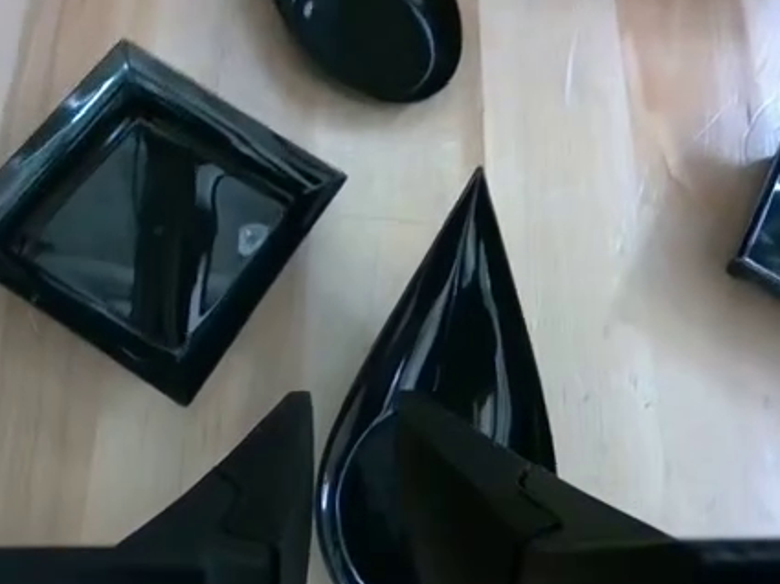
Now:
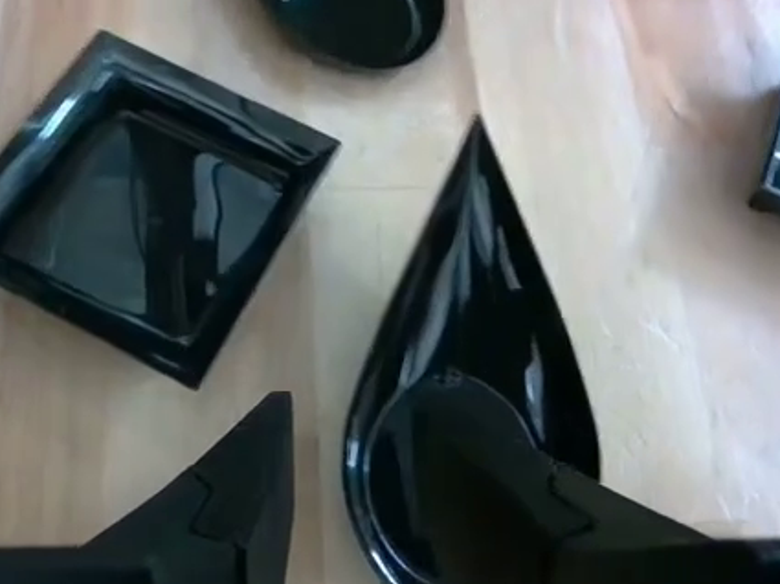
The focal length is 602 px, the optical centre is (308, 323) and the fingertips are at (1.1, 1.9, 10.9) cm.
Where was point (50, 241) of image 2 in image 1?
[55, 242]
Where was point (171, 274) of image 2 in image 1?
[166, 284]
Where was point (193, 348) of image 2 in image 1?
[185, 362]
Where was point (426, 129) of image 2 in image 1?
[432, 165]
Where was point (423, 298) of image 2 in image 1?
[412, 331]
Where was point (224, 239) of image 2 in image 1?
[222, 255]
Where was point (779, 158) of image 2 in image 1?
[760, 228]
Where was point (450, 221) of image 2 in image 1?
[446, 259]
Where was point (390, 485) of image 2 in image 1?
[357, 520]
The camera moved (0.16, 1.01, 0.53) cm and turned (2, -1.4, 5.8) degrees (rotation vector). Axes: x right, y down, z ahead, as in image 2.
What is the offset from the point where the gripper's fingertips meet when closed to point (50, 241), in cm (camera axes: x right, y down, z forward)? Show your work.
In image 1: (55, 242)
Lens distortion: small
With the camera's turn undone = (55, 242) rotated by (-2, 1.4, -5.8) degrees = (67, 289)
Parallax in y = 289 - 241 = 48 px
Pixels from centre = 289 - 323 = -34 px
Depth = (focal length * move down - pixels from centre * move ahead) / parallax = (602 * 1.01 - (-34) * 0.53) / 48 = (608.02 - (-18.02)) / 48 = 626.04 / 48 = 13.0 cm
Right of the camera = (x - centre x) * depth / focal length = (50 - 308) * 13.0 / 602 = -5.6 cm
Down from the camera = (y - centre y) * depth / focal length = (241 - 323) * 13.0 / 602 = -1.8 cm
Offset = (right, down, depth) - fingertips = (-5.6, -1.8, 13.0) - (1.1, 1.9, 10.9) = (-6.7, -3.7, 2.1) cm
Is that point where the fingertips would close? no
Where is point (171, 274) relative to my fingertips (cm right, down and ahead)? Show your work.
In image 1: (166, 284)
Lens distortion: small
With the camera's turn undone = (166, 284) rotated by (-2, 1.4, -5.8) degrees = (179, 319)
Parallax in y = 319 - 274 = 45 px
Pixels from centre = 319 - 323 = -4 px
Depth = (focal length * move down - pixels from centre * move ahead) / parallax = (602 * 1.01 - (-4) * 0.53) / 45 = (608.02 - (-2.12)) / 45 = 610.14 / 45 = 13.6 cm
Right of the camera = (x - centre x) * depth / focal length = (171 - 308) * 13.6 / 602 = -3.1 cm
Down from the camera = (y - centre y) * depth / focal length = (274 - 323) * 13.6 / 602 = -1.1 cm
Offset = (right, down, depth) - fingertips = (-3.1, -1.1, 13.6) - (1.1, 1.9, 10.9) = (-4.2, -3.0, 2.7) cm
Is that point where the fingertips would close? no
